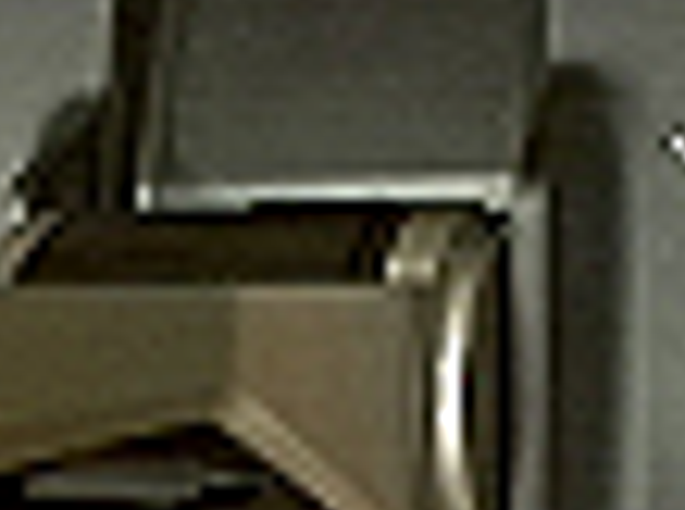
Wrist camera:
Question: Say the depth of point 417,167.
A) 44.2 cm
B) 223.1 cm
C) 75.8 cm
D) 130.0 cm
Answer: A) 44.2 cm

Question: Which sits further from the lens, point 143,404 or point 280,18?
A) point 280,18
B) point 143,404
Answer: A) point 280,18

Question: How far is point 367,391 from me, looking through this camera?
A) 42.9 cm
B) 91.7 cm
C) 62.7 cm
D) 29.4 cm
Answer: D) 29.4 cm

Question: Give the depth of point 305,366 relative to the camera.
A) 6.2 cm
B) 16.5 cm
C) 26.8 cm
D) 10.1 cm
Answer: C) 26.8 cm

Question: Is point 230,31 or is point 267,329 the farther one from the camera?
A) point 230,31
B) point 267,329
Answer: A) point 230,31

